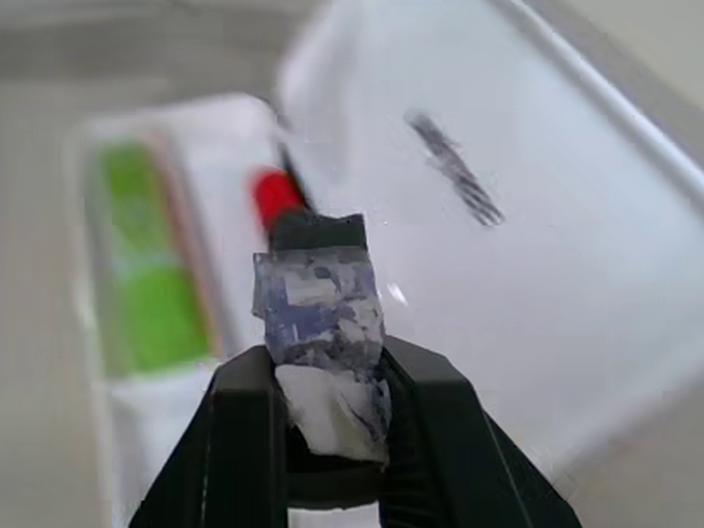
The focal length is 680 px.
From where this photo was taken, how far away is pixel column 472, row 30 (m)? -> 0.229 m.
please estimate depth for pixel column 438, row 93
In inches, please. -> 9.3 in.
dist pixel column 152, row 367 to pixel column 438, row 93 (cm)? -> 13.2 cm.
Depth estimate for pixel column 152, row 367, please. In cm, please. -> 21.6 cm.
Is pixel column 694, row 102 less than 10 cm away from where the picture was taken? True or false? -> False.
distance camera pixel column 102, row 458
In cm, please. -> 19.9 cm.
